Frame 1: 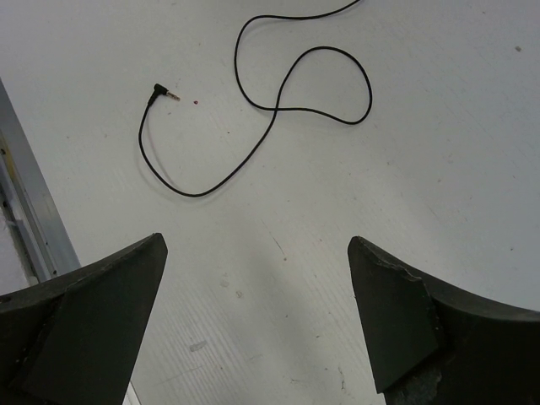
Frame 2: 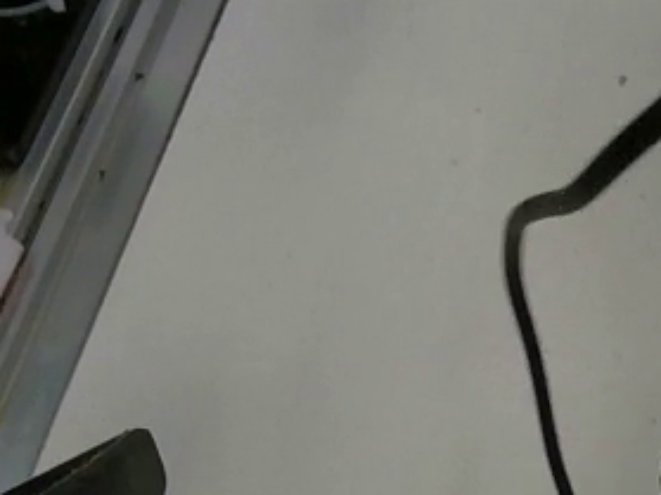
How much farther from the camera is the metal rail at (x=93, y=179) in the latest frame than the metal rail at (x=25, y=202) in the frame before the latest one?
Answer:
15.1 cm.
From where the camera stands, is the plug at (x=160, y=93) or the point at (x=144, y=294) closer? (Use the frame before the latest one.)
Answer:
The point at (x=144, y=294).
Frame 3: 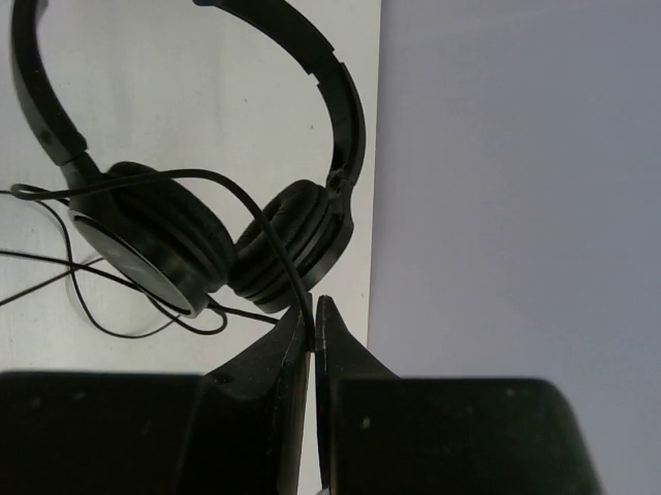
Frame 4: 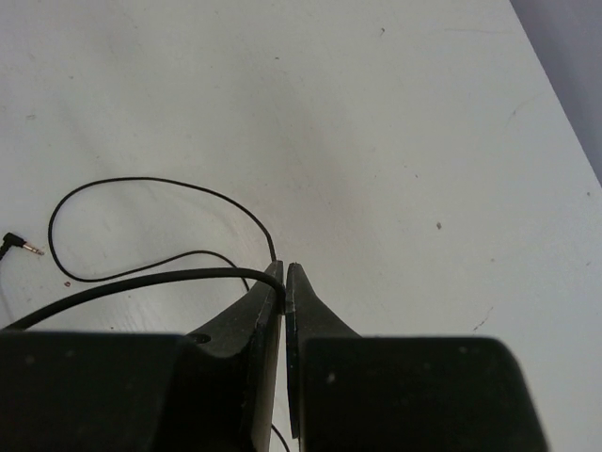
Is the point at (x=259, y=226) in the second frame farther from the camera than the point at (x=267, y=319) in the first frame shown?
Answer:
Yes.
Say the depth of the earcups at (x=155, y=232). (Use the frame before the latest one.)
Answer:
15.1 cm.
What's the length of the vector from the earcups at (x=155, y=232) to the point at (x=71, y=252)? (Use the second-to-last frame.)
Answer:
22.9 cm.
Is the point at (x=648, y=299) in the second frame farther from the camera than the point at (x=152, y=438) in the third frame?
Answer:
Yes.
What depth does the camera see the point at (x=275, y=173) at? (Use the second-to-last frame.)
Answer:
50.2 cm.
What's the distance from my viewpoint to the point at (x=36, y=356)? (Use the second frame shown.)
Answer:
40.5 cm.
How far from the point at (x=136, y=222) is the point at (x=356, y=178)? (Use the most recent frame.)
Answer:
19.9 cm.
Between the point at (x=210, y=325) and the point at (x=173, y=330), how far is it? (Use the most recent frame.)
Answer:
24.2 cm.
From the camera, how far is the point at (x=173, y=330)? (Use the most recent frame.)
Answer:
30.5 cm.
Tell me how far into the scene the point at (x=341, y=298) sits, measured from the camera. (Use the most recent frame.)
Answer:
34.2 cm.
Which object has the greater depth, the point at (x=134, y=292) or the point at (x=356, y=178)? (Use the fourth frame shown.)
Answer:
The point at (x=356, y=178).
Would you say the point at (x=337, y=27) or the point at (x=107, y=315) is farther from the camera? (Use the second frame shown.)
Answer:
The point at (x=337, y=27).
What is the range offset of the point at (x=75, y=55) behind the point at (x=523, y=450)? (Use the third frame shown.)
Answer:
28.1 cm.
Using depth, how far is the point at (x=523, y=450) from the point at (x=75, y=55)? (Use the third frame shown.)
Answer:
39.2 cm.
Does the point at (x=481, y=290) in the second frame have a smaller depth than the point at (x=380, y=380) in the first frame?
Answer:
No.
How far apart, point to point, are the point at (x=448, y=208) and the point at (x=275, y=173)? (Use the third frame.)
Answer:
28.5 cm.
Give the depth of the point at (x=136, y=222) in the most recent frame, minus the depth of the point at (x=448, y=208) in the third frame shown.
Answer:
-32.7 cm.
